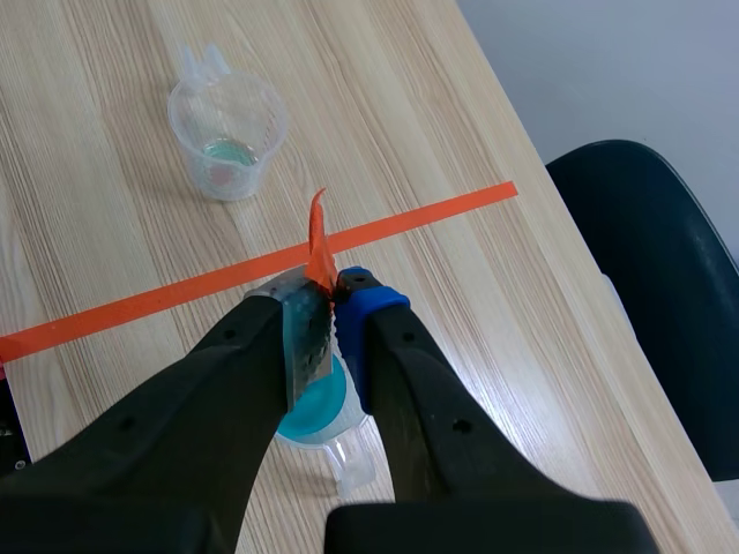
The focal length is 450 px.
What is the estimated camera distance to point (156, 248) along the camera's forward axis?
39.9cm

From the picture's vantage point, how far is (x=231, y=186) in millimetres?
401

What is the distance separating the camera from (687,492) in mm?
513

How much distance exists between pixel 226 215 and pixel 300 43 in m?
0.236

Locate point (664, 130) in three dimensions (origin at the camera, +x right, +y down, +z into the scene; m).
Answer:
(0.668, -0.334, 1.035)

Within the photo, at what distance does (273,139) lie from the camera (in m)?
0.412

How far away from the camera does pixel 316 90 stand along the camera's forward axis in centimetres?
50.7

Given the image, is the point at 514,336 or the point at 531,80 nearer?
the point at 514,336

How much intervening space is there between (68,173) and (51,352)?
6.21 inches

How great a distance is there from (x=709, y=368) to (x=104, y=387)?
655 millimetres

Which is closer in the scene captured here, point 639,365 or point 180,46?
point 180,46

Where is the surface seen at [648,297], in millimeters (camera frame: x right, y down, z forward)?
(349, 29, 575)

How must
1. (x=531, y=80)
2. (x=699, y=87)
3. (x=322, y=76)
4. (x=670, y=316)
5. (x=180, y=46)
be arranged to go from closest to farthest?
(x=180, y=46)
(x=322, y=76)
(x=670, y=316)
(x=699, y=87)
(x=531, y=80)

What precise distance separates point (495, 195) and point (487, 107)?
0.419 feet

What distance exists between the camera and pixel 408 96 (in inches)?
21.57

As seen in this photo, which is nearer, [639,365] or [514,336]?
[514,336]

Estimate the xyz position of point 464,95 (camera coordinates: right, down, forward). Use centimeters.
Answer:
(11.3, -23.1, 57.9)

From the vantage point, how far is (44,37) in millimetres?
423

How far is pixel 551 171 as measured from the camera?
62.4cm

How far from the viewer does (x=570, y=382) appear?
1.650 ft

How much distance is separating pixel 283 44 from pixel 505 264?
14.07 inches

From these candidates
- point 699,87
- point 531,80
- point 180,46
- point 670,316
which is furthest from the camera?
point 531,80

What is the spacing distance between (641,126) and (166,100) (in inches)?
41.08
